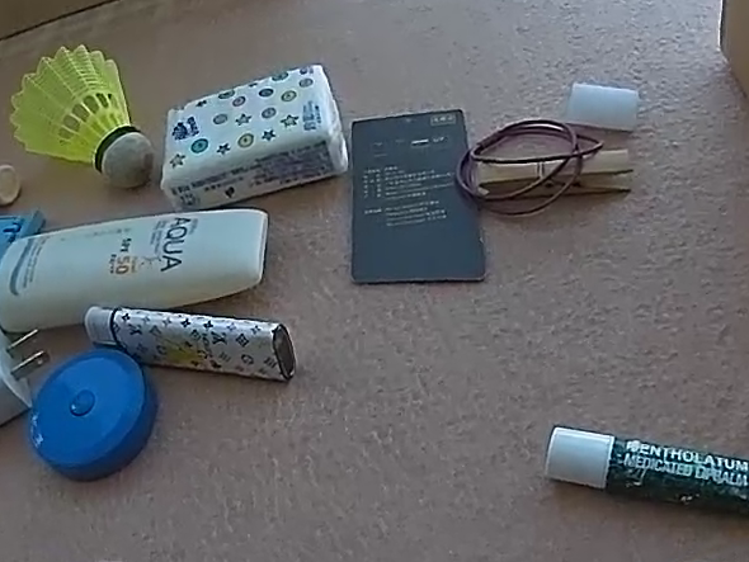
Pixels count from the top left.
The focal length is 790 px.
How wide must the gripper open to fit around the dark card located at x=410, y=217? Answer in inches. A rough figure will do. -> 2 inches
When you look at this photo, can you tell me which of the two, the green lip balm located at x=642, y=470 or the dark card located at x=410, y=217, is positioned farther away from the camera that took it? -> the dark card
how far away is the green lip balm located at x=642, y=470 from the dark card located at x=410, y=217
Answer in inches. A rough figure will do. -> 5 inches
